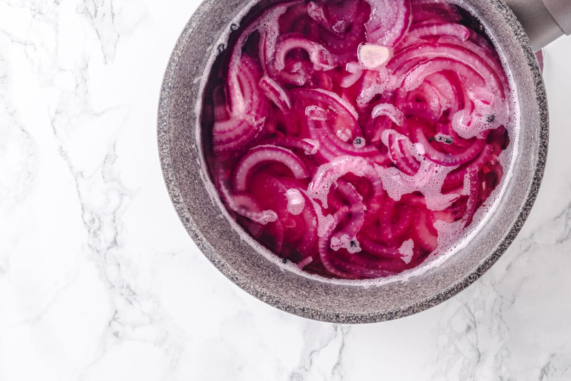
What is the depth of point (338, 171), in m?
0.642
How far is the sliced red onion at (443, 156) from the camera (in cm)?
64.1
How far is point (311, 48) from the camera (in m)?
0.638
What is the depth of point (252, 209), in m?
0.641
